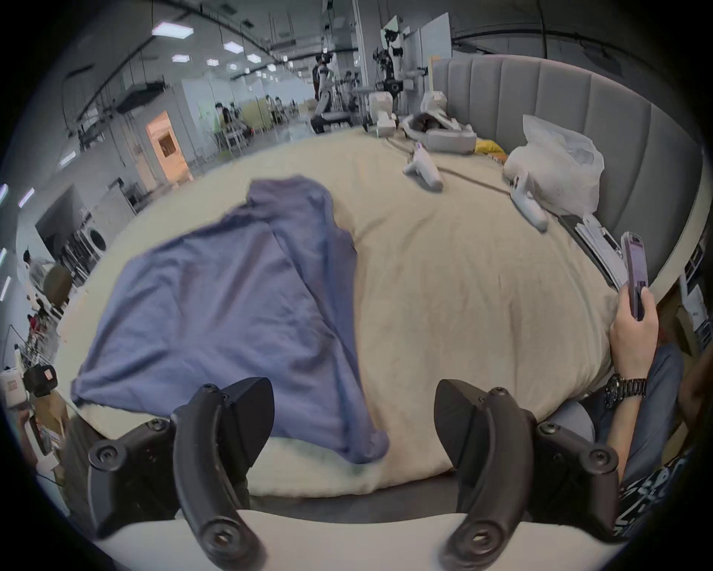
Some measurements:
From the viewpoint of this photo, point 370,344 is 0.183 m away.
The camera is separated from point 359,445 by 0.125 m.
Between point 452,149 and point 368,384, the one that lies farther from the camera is point 452,149.
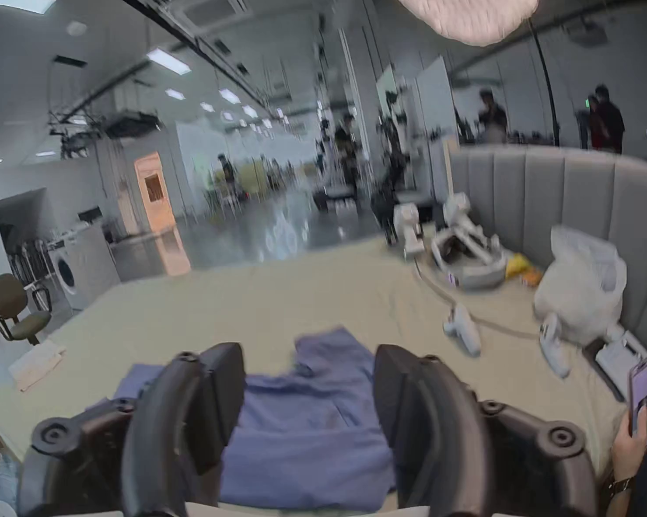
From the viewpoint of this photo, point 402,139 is 2.320 m away.
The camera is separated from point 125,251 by 4.557 m.
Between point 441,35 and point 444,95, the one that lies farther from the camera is point 441,35.
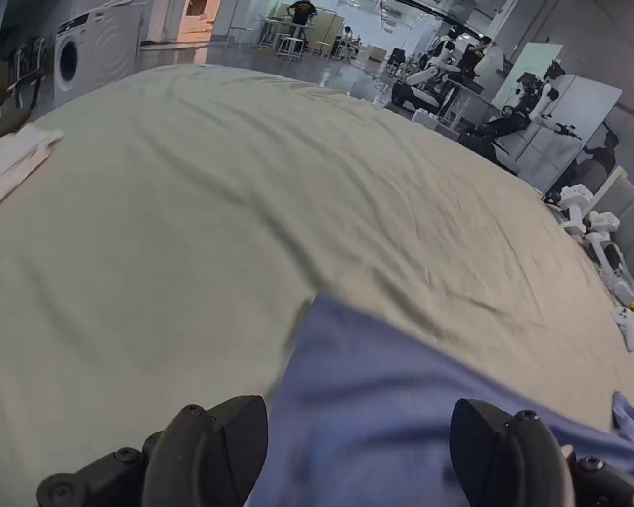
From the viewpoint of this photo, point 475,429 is 0.066 m away.
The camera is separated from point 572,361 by 0.218 m.
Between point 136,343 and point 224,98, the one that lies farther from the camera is point 224,98.
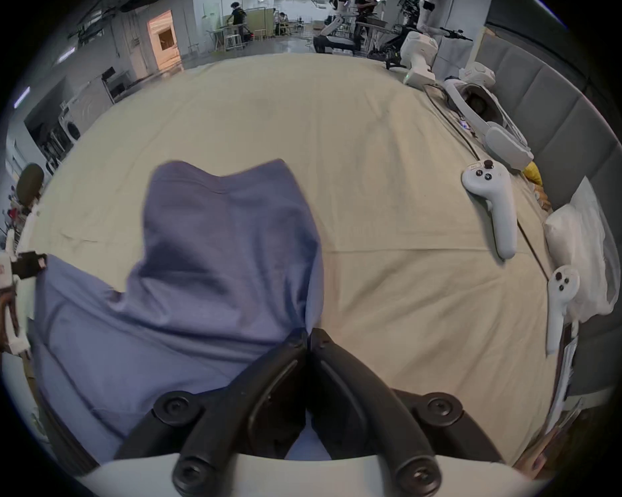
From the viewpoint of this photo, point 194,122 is 0.208 m away.
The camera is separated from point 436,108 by 0.277 m.
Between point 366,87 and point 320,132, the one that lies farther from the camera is point 366,87.
